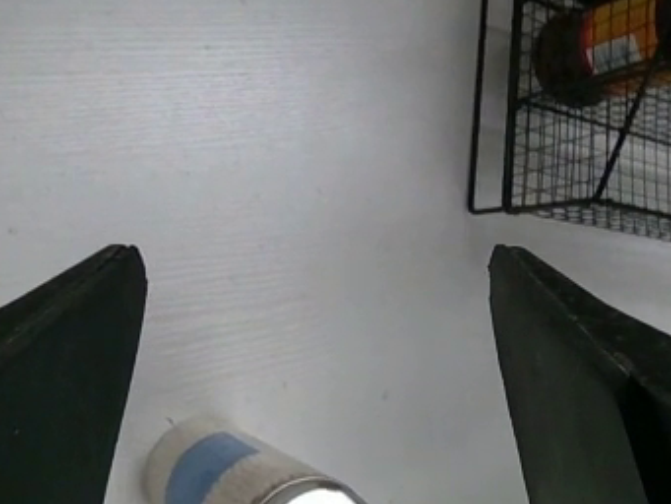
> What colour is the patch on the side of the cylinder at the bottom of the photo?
The patch is blue.
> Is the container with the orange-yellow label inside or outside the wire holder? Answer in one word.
Inside
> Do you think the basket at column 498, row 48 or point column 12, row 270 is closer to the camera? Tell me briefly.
Point column 12, row 270, by the look of it.
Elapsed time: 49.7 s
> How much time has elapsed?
49.7 seconds
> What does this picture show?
Two dark gripper fingers reach over a pale surface, with a black wire basket holding a container at the upper right and a light-coloured cylinder with a blue patch at the bottom.
